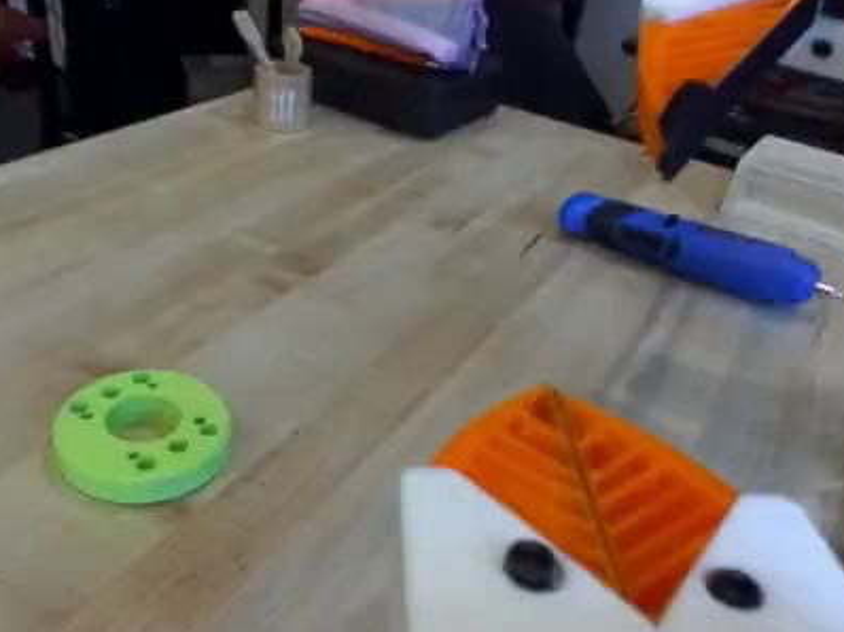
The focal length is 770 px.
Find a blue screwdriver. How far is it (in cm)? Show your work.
Location: (713, 257)
Opposite edges: (563, 206), (841, 298)
Span in the image = sqrt((841 - 563)**2 + (298 - 206)**2) = 293 px
Real span ~ 24.2 cm
Depth = focal length * real span / span in the image = 770 * 24.2 / 293 = 63.6 cm
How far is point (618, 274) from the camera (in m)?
0.632
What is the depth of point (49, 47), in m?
2.396
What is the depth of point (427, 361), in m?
0.499
